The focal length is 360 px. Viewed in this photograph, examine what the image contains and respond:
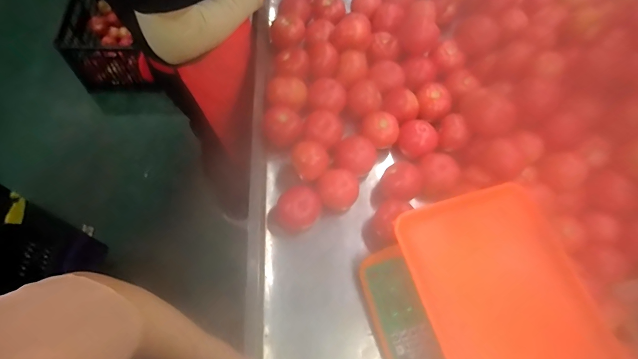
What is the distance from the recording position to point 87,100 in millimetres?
1533

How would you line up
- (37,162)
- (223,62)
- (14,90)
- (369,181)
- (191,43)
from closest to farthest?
(191,43), (369,181), (223,62), (37,162), (14,90)

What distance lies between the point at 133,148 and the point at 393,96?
124.0 centimetres

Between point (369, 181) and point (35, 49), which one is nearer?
point (369, 181)

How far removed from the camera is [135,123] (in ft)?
4.955

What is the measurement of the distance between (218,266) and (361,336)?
98.9cm

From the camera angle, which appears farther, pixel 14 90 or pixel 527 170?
pixel 14 90

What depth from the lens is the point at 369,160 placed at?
2.149 ft

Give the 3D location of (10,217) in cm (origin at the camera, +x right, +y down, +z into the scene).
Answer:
(-70.2, 8.7, 82.2)

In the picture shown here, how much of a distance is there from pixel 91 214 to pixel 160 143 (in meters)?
0.407

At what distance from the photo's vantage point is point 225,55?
0.762m

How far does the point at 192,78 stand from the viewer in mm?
720

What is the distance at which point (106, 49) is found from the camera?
143.4 centimetres

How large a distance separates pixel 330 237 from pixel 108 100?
143.2cm

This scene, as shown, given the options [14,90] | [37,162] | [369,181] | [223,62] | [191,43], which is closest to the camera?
[191,43]

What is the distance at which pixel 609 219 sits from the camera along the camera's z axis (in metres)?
0.584

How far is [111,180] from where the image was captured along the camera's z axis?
1.516m

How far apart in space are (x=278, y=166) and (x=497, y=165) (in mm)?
383

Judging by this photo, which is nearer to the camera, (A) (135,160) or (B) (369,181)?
(B) (369,181)

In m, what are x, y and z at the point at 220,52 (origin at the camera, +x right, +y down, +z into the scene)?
(-0.206, -0.264, 0.751)

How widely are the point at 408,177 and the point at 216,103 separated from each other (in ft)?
1.468

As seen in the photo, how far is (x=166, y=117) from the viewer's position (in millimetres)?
1516

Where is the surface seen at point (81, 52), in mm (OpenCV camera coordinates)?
(-954, -509, 1451)
